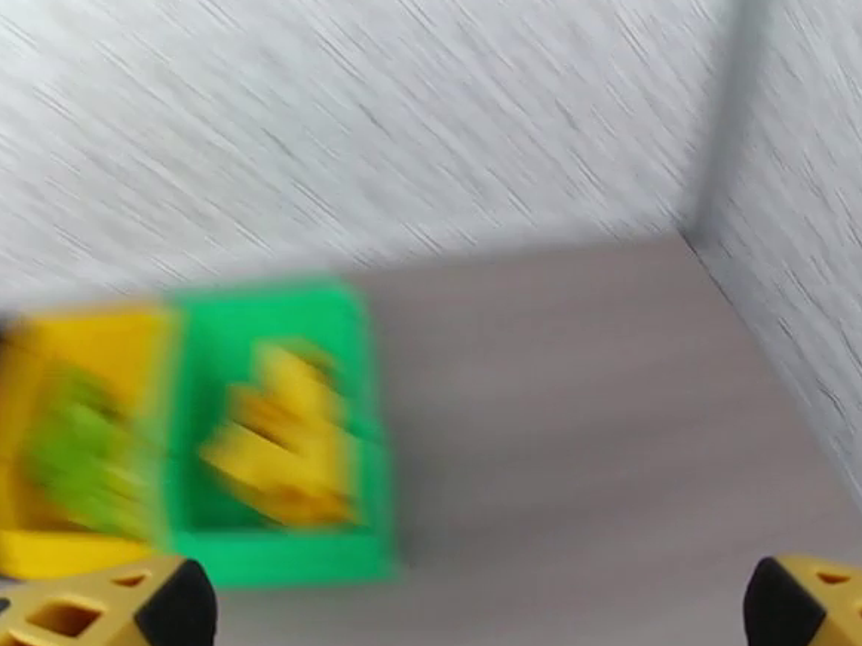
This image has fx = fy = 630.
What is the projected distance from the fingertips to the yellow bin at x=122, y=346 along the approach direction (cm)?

25.5 centimetres

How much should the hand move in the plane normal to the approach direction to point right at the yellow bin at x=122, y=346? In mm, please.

Left by 254 millimetres, down by 117 millimetres

